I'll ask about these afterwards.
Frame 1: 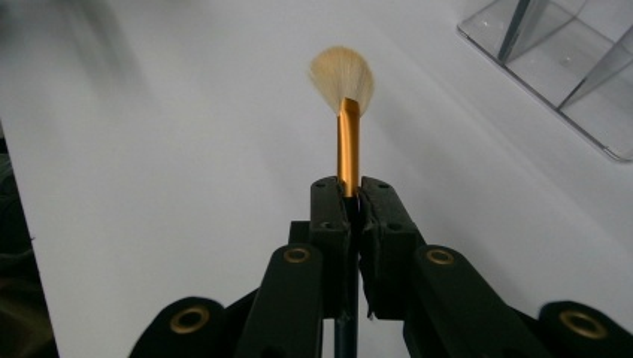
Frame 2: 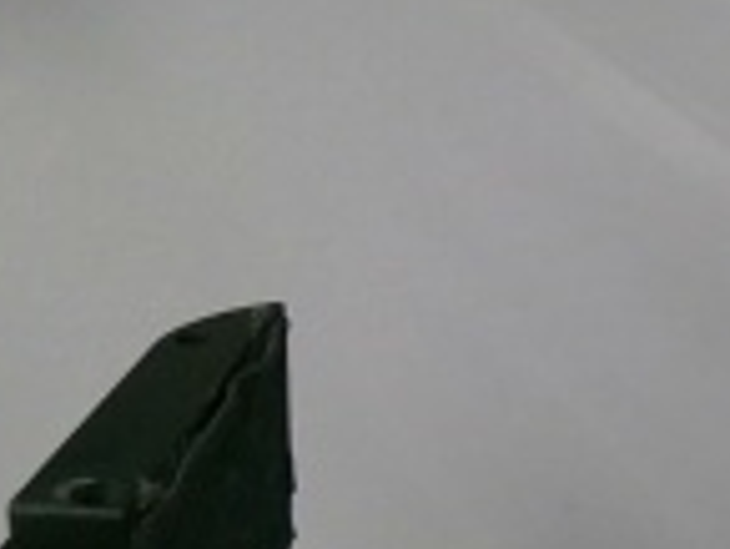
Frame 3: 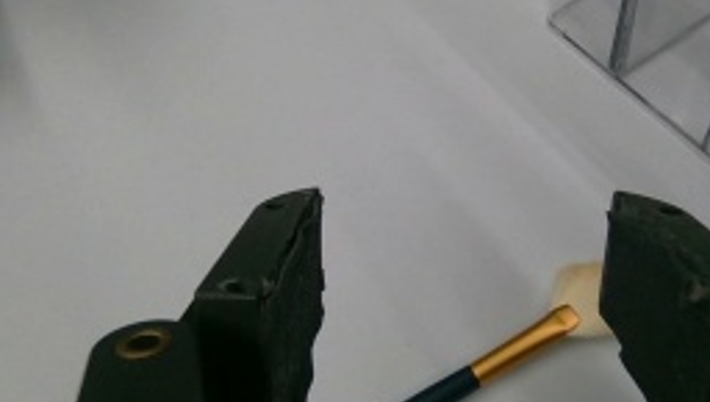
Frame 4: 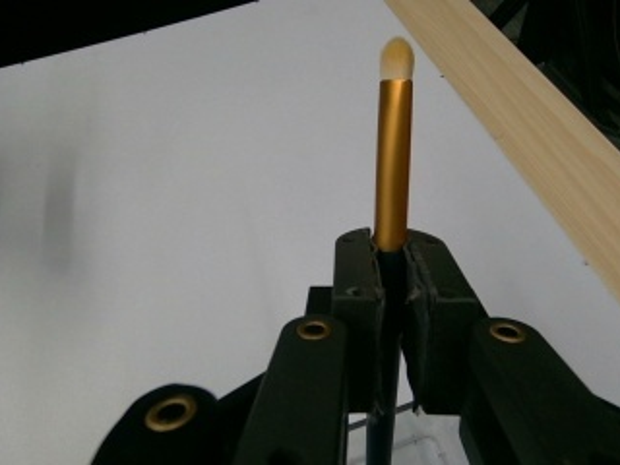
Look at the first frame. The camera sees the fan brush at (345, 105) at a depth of 95 millimeters.
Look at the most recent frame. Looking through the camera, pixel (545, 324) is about 238 millimeters away.
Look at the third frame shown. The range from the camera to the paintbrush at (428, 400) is 176 millimeters.
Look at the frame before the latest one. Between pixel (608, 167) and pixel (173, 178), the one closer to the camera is pixel (608, 167).
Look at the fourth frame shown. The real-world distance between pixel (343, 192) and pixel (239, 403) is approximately 255 millimeters.
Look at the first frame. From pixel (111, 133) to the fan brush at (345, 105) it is 219 millimeters.
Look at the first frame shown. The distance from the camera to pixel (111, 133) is 242 millimeters.
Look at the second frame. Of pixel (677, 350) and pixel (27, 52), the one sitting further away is pixel (27, 52).
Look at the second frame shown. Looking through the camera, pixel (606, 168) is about 246 millimeters away.
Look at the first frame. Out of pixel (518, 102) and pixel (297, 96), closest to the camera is pixel (518, 102).
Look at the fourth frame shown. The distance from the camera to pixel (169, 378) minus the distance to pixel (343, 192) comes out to -54 millimeters.
